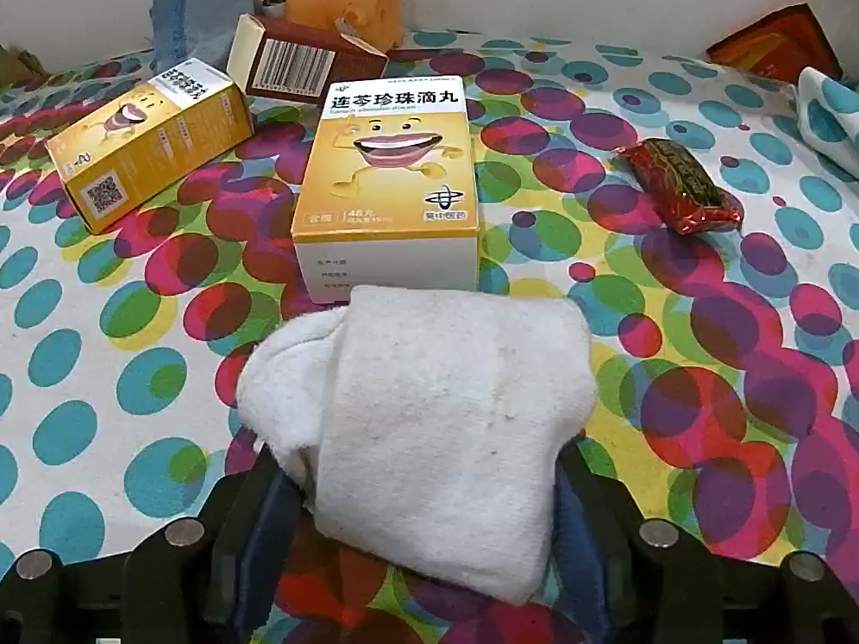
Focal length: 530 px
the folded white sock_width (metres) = 0.063
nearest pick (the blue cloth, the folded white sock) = folded white sock
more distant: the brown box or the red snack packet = brown box
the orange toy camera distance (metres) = 0.232
